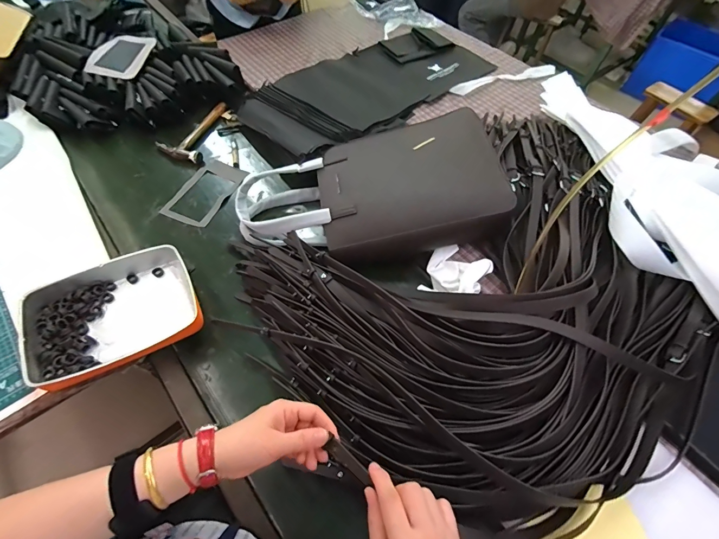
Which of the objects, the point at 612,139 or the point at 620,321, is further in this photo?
the point at 612,139

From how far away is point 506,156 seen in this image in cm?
81.7

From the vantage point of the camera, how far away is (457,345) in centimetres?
57.5

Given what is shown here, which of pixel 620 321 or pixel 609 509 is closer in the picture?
pixel 609 509

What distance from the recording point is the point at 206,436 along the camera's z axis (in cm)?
36.1

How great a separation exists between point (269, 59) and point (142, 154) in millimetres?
495

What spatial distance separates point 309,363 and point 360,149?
0.467 m

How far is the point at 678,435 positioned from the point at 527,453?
0.276 m

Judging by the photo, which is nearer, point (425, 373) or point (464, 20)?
point (425, 373)

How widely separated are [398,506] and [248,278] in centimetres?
50.0

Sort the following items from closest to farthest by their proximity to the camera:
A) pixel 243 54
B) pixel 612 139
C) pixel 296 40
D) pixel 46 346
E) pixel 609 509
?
pixel 609 509 → pixel 46 346 → pixel 612 139 → pixel 243 54 → pixel 296 40

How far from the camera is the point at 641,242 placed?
0.677 meters

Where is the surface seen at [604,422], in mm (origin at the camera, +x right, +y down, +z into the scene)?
(359, 224, 512)

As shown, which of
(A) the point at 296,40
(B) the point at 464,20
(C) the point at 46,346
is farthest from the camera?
(B) the point at 464,20

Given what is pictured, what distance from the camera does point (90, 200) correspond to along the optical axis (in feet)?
2.638

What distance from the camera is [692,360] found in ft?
1.926

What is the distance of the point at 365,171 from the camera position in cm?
73.4

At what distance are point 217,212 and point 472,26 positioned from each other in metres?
1.985

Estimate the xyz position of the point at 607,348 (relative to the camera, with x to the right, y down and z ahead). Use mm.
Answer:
(391, 125, 552)

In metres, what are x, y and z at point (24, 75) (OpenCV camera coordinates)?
(-0.864, -0.499, 0.899)

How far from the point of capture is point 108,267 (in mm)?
648

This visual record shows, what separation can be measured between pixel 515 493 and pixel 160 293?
0.670 meters

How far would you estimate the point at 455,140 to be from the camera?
729mm
